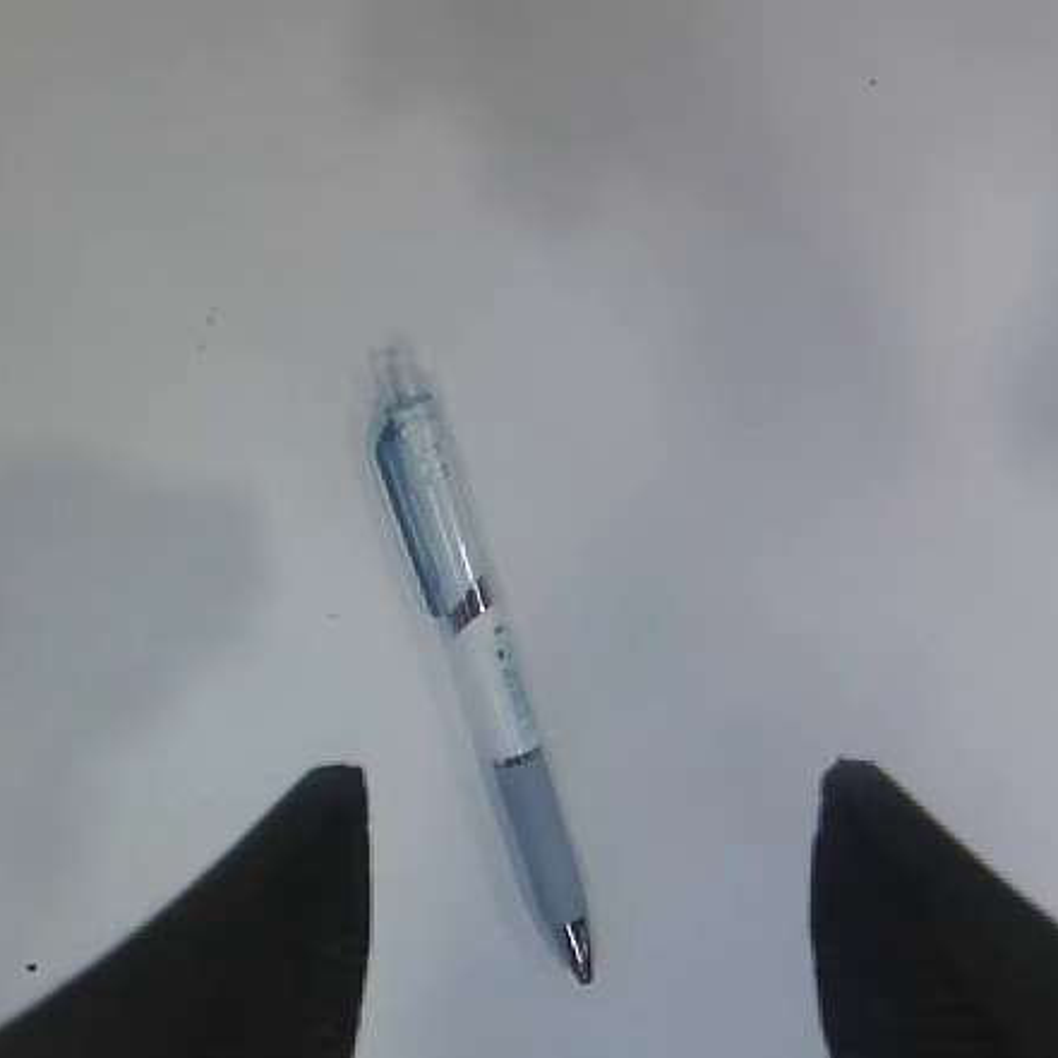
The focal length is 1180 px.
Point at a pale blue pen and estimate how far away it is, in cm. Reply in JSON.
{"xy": [413, 449], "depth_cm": 25.7}
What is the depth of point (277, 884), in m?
0.092
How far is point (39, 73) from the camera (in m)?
0.254
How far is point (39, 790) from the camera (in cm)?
25.8
